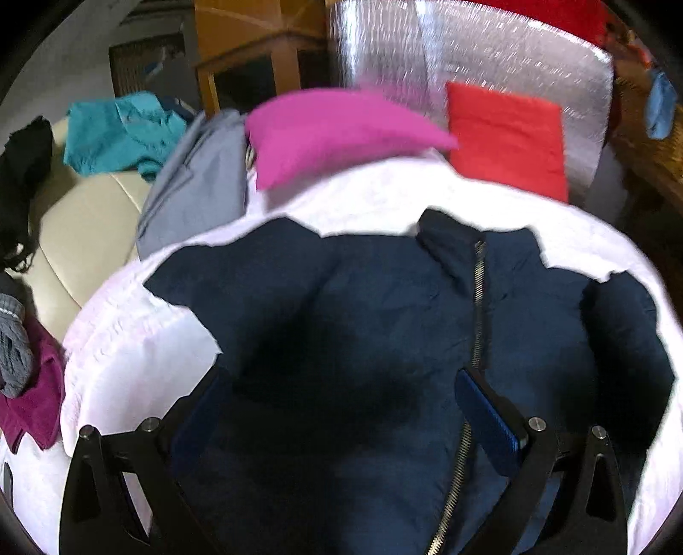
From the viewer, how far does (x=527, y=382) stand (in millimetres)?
160

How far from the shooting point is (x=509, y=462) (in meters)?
0.055

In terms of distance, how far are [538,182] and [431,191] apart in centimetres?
38.2

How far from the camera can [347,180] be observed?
0.410m

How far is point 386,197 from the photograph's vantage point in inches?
14.50

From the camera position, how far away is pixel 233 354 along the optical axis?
0.199m

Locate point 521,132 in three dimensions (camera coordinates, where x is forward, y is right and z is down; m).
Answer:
(0.444, 0.446, -0.396)

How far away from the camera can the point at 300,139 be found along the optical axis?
0.368m

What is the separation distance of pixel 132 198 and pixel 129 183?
0.119ft

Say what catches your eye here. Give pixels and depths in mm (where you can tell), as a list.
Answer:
- white sheet [375,200]: 366 mm
- zipper [479,299]

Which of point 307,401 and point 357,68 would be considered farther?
point 357,68

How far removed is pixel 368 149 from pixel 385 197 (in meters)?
0.134

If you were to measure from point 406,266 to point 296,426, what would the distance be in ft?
0.636

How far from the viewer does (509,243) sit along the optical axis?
25.9 cm

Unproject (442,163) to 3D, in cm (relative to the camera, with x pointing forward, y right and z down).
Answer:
(43.3, 19.2, -24.5)

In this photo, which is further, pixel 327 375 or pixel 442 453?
pixel 327 375

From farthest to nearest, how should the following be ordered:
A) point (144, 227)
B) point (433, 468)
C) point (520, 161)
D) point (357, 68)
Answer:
1. point (357, 68)
2. point (520, 161)
3. point (144, 227)
4. point (433, 468)

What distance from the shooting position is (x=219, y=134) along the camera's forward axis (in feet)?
1.420
